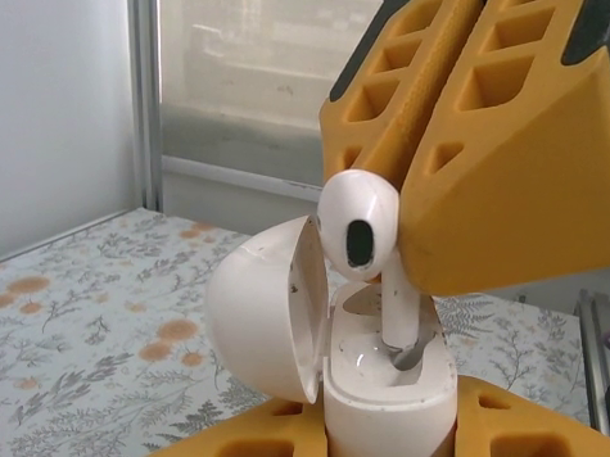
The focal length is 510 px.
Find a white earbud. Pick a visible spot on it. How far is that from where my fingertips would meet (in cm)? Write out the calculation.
Where the fingertips would meet: pixel (390, 409), depth ≈ 9.3 cm
White earbud: pixel (357, 208), depth ≈ 6.8 cm
Forward = object depth − fingertip depth = 6.8 − 9.3 = -2.5 cm
Right of the fingertips ≈ -0.5 cm
Down from the fingertips ≈ -3.7 cm
Straight-line distance = √(forward² + right² + down²) = √((-2.5)² + (-0.5)² + (-3.7)²) = 4.5 cm
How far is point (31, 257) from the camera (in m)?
0.646
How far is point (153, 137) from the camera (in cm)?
85.3
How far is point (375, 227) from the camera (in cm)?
6.8
